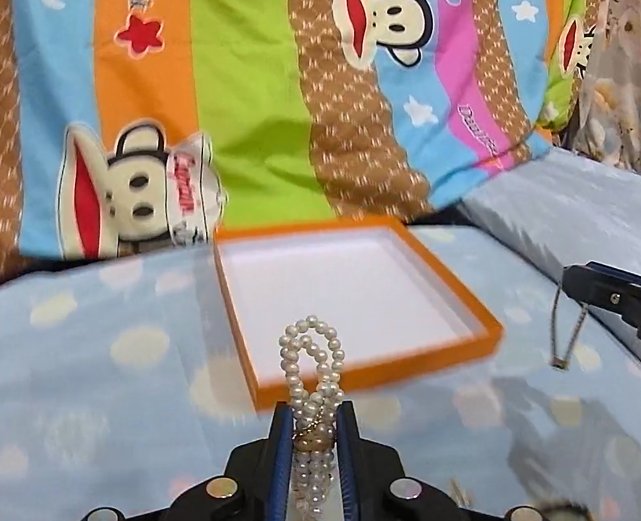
estimated 3D distance, point (x=164, y=138) to point (x=263, y=284) - 24.3 cm
viewer distance to point (x=419, y=289) - 38.1 cm
point (x=168, y=252) vs point (x=415, y=124) farther - Point (x=415, y=124)
point (x=263, y=284) depth value - 37.0 cm
point (x=575, y=91) depth (from camera) - 86.8 cm
lens-to-point (x=394, y=379) distance - 27.5 cm
